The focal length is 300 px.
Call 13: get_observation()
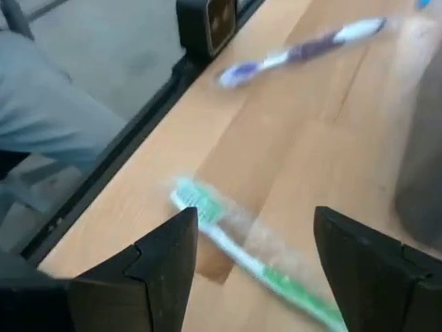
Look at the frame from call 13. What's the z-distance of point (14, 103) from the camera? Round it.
54 centimeters.
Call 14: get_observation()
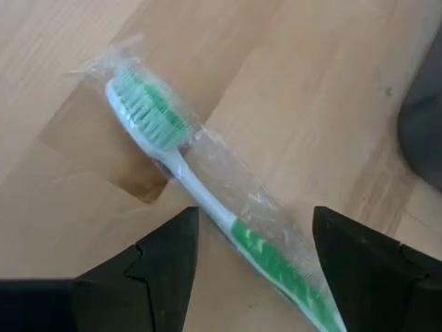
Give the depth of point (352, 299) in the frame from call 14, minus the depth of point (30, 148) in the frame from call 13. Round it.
-51 centimeters.
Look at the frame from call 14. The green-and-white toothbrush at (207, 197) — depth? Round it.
11 centimeters.
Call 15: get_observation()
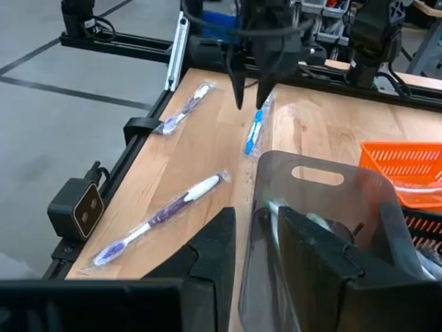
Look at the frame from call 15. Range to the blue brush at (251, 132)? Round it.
48 centimeters.
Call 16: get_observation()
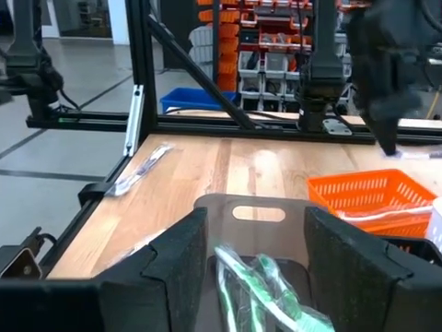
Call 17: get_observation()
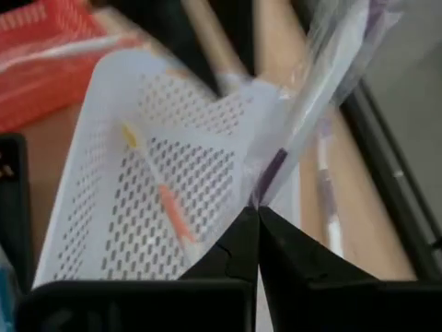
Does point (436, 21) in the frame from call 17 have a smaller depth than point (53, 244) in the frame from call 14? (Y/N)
N.
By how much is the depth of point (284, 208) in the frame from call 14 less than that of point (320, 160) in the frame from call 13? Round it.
8 centimeters.
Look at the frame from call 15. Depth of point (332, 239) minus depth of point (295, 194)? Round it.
-27 centimeters.
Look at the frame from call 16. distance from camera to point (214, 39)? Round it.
244 centimeters.
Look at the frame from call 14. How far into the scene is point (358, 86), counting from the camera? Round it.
13 centimeters.
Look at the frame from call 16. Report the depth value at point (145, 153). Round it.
59 centimeters.
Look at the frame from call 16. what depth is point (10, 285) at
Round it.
3 centimeters.
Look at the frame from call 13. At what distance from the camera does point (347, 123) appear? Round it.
22 centimeters.
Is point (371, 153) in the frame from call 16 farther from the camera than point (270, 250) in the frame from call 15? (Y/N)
Y.
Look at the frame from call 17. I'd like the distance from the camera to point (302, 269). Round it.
6 centimeters.
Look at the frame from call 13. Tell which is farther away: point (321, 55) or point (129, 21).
Point (129, 21).
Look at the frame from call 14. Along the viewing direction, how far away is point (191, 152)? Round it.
11 centimeters.
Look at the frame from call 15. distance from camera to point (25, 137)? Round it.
167 centimeters.
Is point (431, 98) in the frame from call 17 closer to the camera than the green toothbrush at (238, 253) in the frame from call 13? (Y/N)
N.
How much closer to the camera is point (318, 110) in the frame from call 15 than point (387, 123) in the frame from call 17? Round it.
109 centimeters.
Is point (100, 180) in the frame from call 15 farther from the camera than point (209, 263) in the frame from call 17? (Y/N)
Y.
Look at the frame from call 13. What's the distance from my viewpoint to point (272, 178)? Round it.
19 centimeters.
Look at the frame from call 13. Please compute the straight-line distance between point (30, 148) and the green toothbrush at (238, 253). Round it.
58 centimeters.
